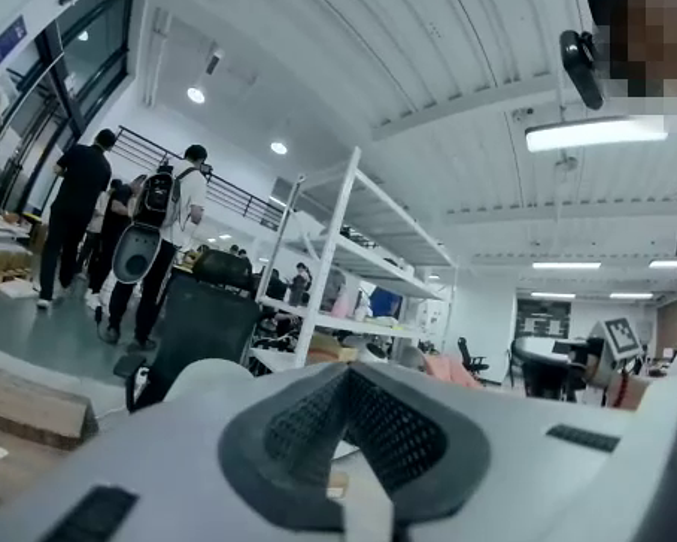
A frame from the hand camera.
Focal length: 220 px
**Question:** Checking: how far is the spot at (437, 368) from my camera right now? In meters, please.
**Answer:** 1.647 m

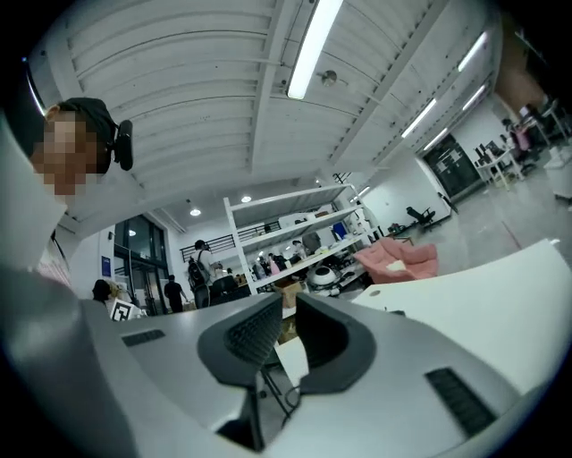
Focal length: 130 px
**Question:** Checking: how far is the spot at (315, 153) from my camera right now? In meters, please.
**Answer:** 2.541 m

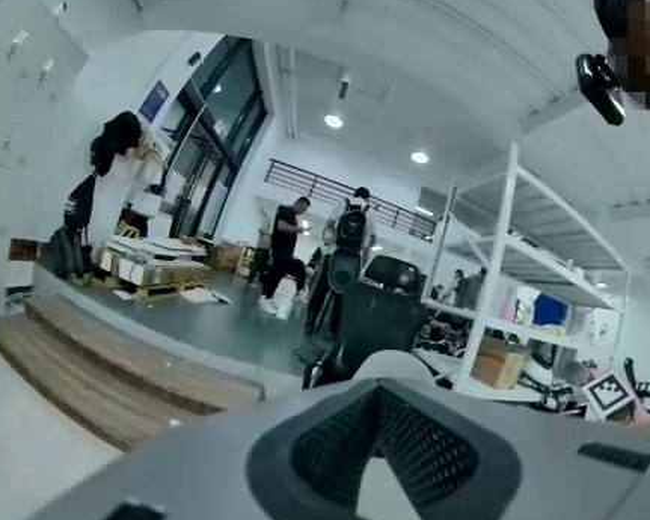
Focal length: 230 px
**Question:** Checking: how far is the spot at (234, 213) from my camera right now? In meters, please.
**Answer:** 5.562 m

